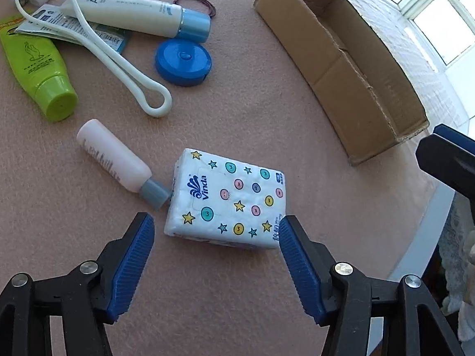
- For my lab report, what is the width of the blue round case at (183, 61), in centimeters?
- The width across the blue round case at (183, 61) works out to 4.9 cm.
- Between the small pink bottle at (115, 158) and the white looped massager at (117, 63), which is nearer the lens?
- Of the two, the white looped massager at (117, 63) and the small pink bottle at (115, 158), the one nearest the camera is the small pink bottle.
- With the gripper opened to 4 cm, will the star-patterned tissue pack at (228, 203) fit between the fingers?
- no
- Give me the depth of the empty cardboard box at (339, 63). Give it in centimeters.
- The empty cardboard box at (339, 63) sits 22.6 cm from the camera.
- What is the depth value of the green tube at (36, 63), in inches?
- The camera is separated from the green tube at (36, 63) by 5.9 in.
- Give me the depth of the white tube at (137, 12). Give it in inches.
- From the lens, the white tube at (137, 12) is about 7.5 in away.
